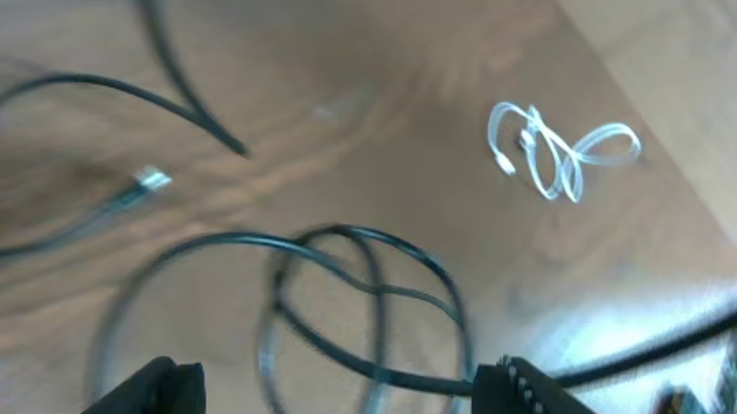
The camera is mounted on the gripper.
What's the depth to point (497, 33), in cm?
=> Looking through the camera, point (497, 33) is about 68.4cm away.
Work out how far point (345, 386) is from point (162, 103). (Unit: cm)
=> A straight line from point (345, 386) to point (162, 103) would be 23.8cm long.
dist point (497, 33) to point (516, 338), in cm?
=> Point (516, 338) lies at a distance from point (497, 33) of about 39.3cm.
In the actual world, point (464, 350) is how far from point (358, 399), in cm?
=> Point (464, 350) and point (358, 399) are 11.2cm apart.
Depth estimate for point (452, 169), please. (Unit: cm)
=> From where the picture was taken, point (452, 169) is about 52.7cm away.
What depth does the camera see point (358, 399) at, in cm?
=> Point (358, 399) lies at roughly 37.3cm from the camera.
